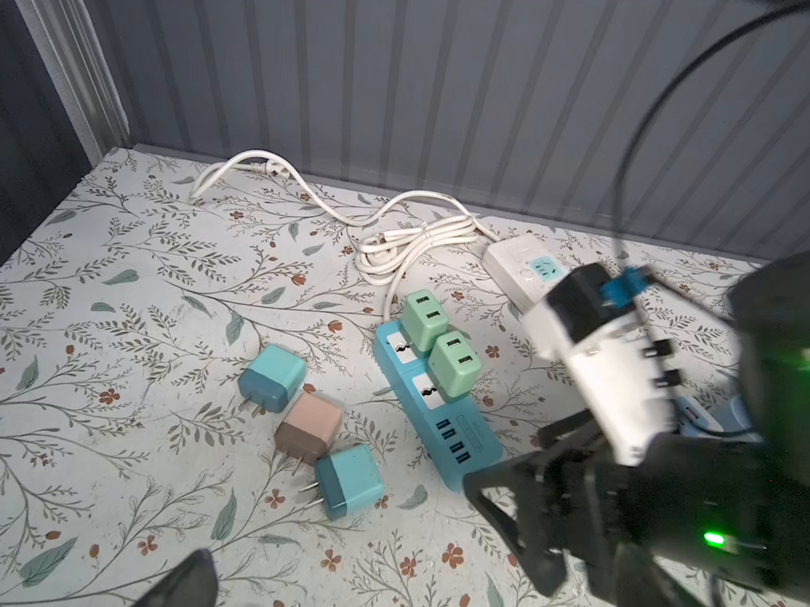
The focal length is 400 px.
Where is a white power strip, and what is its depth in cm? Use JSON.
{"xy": [526, 269], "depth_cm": 48.1}
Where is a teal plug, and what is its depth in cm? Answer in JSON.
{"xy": [352, 487], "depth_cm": 30.4}
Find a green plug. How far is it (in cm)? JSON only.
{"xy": [455, 363], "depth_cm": 32.5}
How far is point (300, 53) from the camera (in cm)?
48.8
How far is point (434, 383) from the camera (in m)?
0.361
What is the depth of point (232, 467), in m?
0.324
